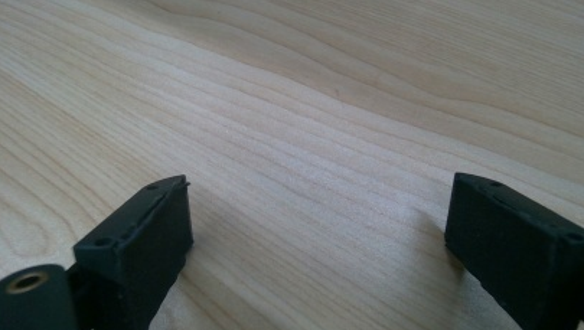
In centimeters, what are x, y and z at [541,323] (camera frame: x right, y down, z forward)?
(4.9, 3.1, 6.1)

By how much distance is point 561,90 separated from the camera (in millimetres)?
135

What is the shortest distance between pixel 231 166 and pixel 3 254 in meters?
0.080

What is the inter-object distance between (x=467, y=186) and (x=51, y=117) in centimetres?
15.4

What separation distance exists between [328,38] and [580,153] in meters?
0.114

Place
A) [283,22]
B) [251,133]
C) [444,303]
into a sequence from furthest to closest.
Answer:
[283,22] > [251,133] > [444,303]

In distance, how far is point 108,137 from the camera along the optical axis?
0.405ft

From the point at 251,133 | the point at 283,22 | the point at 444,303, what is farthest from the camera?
the point at 283,22

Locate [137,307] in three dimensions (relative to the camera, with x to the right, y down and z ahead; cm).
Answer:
(-3.0, 2.8, 6.1)

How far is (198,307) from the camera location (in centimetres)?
9.6

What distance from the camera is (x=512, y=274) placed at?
6.7cm

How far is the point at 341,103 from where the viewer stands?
0.432ft

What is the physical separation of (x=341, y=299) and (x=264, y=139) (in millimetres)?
64

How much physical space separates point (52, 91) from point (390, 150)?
14.4 centimetres

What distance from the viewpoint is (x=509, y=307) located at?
0.225 ft

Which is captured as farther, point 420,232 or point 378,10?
point 378,10

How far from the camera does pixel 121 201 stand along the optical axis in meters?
0.111

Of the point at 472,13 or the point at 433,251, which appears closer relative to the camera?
the point at 433,251

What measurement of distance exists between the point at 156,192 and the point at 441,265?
0.090m

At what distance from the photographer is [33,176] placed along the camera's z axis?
11.6 cm

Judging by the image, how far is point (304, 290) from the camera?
0.098 m

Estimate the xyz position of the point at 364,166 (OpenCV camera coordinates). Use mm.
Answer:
(27, 1, 118)

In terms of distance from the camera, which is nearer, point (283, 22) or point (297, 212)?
point (297, 212)
